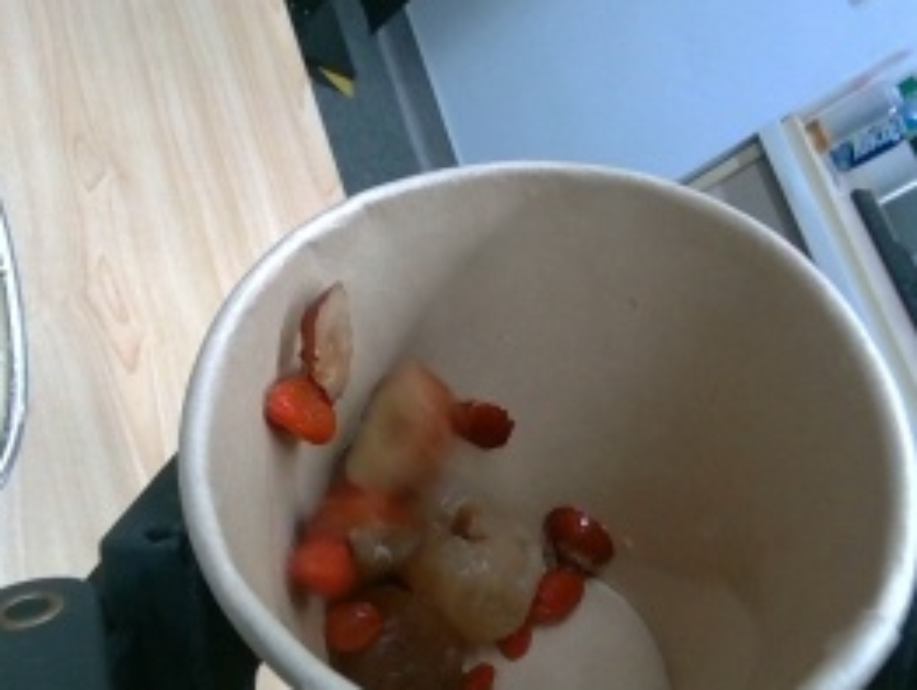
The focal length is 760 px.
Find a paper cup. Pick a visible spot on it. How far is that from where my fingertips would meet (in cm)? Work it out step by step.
Where the fingertips would meet: at (509, 450), depth ≈ 11.2 cm
Paper cup: at (607, 309), depth ≈ 11.1 cm
Ahead = object depth - fingertip depth = 11.1 - 11.2 = -0.1 cm
Right of the fingertips ≈ 1.4 cm
Down from the fingertips ≈ -2.0 cm
Total distance = √(ahead² + right² + down²) = √((-0.1)² + 1.4² + (-2.0)²) = 2.4 cm
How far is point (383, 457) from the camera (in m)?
0.11
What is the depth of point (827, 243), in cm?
124.9
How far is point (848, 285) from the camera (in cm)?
123.0
